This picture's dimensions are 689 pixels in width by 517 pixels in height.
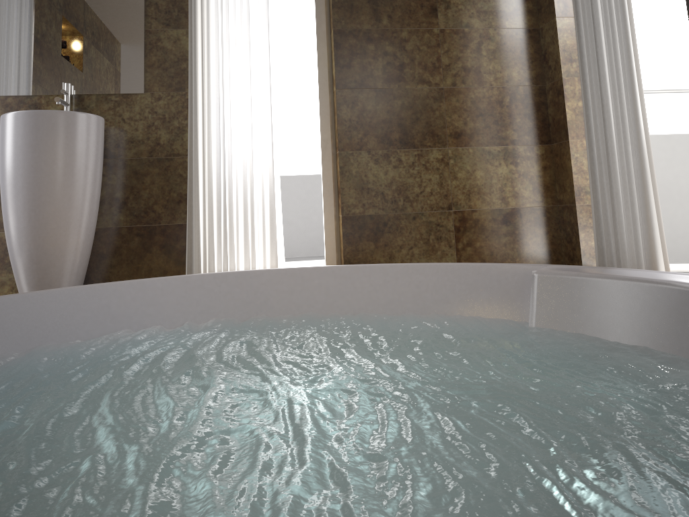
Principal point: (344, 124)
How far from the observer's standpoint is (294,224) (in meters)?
5.70

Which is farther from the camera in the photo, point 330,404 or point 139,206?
point 139,206

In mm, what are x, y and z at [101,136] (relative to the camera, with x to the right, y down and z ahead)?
(-1201, 58, 2880)

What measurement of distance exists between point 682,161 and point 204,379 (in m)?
2.86

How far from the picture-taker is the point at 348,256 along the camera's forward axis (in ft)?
10.4

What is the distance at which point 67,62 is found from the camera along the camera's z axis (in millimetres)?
3127

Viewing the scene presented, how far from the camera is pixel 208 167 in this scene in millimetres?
3097

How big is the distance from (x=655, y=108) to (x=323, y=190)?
6.11ft

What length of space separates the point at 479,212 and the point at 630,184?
89cm

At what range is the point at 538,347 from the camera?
1196 millimetres

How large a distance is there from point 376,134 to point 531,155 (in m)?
0.93

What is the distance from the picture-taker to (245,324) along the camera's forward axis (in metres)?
1.56

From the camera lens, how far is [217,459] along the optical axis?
70 cm

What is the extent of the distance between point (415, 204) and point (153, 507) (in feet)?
9.01

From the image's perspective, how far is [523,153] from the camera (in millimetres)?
3404

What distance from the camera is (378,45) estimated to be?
11.1ft

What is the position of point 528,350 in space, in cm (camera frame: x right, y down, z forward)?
(38, 46, 119)

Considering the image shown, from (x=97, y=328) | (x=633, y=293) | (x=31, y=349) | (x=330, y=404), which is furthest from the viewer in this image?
(x=97, y=328)

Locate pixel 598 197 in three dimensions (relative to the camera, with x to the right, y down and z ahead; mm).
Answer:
(1257, 361, 2879)

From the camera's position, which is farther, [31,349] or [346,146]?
[346,146]

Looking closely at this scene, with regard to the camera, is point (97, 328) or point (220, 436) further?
point (97, 328)

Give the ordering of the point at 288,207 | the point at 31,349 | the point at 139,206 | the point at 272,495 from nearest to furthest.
the point at 272,495, the point at 31,349, the point at 139,206, the point at 288,207

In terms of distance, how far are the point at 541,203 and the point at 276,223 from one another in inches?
60.4
